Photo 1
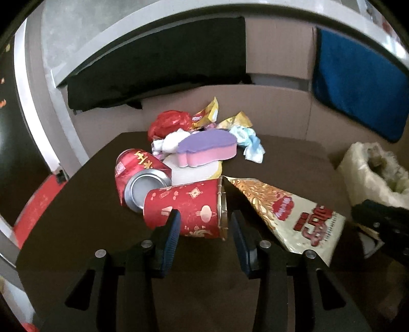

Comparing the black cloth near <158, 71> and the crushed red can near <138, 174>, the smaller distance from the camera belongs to the crushed red can.
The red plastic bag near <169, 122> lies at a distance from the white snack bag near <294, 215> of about 27.2cm.
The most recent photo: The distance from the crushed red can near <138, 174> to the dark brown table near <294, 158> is 27.2cm.
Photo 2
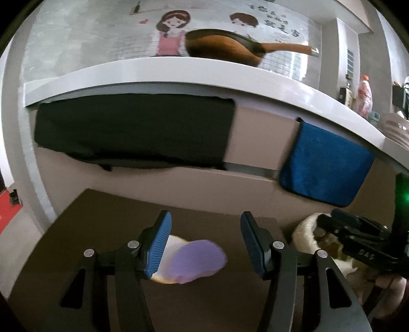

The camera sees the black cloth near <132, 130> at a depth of 30.6cm.
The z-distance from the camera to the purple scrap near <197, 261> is 22.8cm.
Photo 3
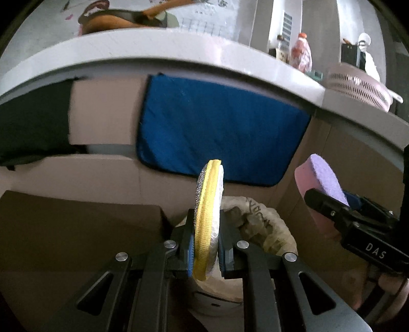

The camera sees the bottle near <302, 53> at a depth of 40.1cm.
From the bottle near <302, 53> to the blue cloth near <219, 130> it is 52.2cm.
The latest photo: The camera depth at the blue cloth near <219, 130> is 29.1cm.
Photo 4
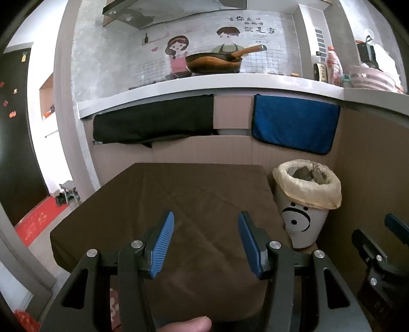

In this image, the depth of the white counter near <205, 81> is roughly 51.1cm.
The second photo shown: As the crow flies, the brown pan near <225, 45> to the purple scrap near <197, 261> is 54.2cm.
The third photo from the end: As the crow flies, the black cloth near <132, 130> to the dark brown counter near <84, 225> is 25.0cm.
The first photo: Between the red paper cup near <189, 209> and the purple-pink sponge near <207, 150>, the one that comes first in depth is the red paper cup.
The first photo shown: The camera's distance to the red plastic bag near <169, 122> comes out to 30.5cm.
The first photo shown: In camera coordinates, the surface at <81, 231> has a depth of 17.9cm.
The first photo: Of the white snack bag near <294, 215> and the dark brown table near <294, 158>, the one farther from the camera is the dark brown table.
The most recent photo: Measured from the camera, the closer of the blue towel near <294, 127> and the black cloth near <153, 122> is the blue towel.
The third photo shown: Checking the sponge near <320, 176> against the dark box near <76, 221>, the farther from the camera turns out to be the dark box.
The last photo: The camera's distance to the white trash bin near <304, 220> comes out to 40.9cm.
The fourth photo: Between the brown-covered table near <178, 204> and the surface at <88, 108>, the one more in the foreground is the brown-covered table near <178, 204>.
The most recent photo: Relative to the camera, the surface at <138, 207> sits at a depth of 38.7cm.
